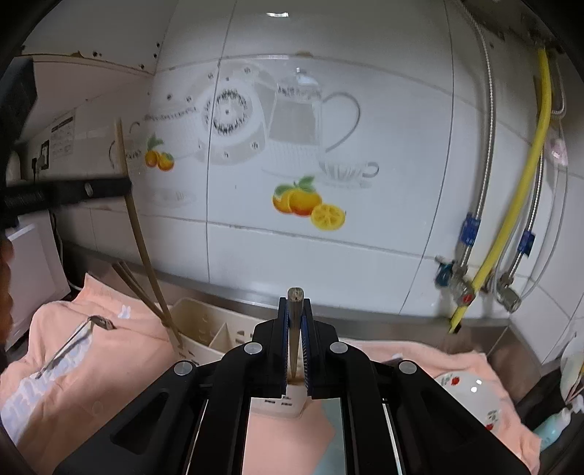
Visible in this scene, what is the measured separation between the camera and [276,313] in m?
0.341

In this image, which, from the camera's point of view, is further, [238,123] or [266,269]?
[266,269]

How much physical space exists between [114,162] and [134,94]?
132mm

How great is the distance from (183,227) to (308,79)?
0.286 meters

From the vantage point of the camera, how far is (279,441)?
227mm

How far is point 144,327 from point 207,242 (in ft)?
0.716

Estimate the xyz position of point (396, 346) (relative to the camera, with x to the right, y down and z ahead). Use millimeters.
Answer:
(182, 169, 330)

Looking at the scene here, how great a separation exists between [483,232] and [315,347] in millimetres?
354

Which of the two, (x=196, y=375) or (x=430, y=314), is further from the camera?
(x=430, y=314)

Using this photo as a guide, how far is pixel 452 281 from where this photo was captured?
10.56 inches

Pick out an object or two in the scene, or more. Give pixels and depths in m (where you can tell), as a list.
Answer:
- metal utensil [102, 321]
- white plate [471, 398]
- holder [204, 325]: 0.287 m
- pink towel [91, 384]

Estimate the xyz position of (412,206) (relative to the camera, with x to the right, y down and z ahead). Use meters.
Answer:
(0.167, -0.057, 0.272)

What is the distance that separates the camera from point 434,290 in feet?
1.039

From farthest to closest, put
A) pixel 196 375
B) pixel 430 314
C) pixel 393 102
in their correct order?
pixel 430 314 > pixel 393 102 > pixel 196 375

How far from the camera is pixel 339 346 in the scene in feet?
0.260

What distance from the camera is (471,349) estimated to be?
0.323 meters

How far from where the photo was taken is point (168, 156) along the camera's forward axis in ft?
0.941

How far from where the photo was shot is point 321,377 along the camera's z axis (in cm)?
6.8
